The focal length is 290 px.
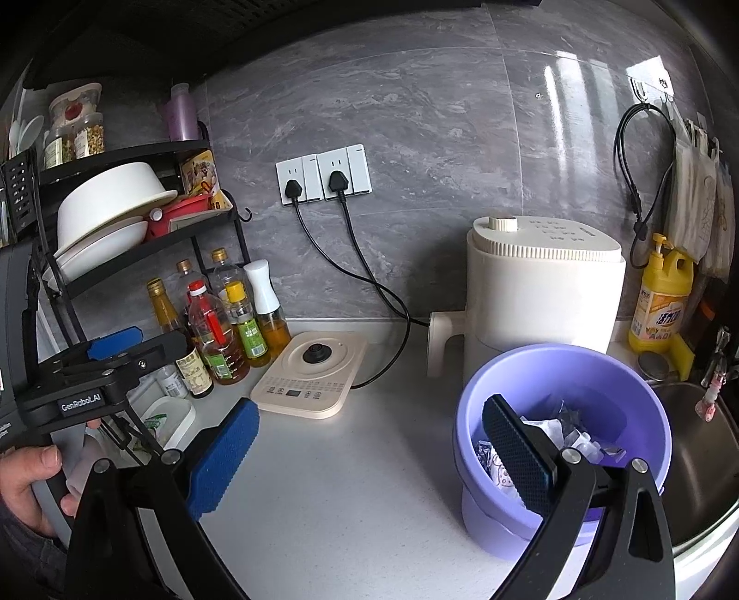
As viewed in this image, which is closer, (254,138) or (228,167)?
(254,138)

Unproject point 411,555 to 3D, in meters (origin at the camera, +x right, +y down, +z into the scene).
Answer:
(0.045, 0.252, 0.219)

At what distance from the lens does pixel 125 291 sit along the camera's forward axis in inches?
16.25

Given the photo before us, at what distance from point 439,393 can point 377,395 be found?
0.334ft

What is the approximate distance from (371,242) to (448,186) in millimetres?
172

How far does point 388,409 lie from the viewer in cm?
42.5

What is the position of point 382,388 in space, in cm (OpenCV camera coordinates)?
(2.1, 12.1, 46.7)

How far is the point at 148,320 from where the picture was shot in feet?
1.552

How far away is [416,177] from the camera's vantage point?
1.403ft

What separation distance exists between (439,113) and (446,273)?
28.6 cm

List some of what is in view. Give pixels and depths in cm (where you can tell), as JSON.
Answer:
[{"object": "cream air fryer", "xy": [545, 286], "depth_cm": 24.1}, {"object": "purple plastic bin", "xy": [600, 369], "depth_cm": 20.9}, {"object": "steel sink", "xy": [702, 443]}]

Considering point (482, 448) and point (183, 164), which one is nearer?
point (482, 448)

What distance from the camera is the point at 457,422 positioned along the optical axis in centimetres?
19.0

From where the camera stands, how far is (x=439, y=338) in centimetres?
39.9

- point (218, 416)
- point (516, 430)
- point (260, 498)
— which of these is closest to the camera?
point (516, 430)

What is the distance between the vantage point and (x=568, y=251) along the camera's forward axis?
0.220 m

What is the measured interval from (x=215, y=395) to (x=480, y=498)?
52.4cm

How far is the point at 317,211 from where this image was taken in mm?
498
